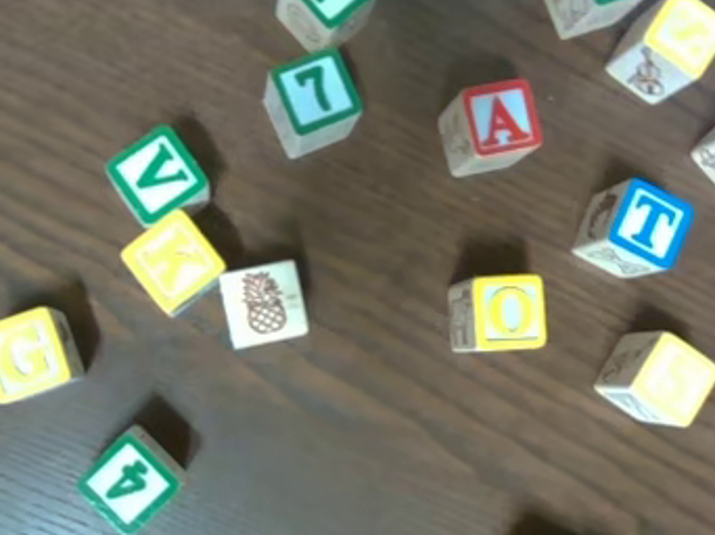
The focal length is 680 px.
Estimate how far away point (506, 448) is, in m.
0.303
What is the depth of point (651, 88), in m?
0.305
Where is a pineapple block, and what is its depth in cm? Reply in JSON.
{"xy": [264, 306], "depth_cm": 26.6}
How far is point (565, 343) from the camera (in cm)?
30.7
